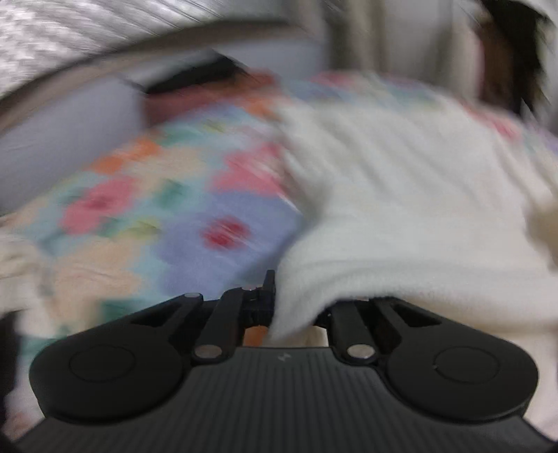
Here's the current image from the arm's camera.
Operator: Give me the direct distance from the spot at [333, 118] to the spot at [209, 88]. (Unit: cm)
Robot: About 43.7 centimeters
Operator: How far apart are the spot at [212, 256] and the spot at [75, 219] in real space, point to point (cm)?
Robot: About 27.7 centimeters
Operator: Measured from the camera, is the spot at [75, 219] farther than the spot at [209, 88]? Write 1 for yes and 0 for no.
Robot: 0
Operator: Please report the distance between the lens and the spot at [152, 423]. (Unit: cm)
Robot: About 3.4 centimeters
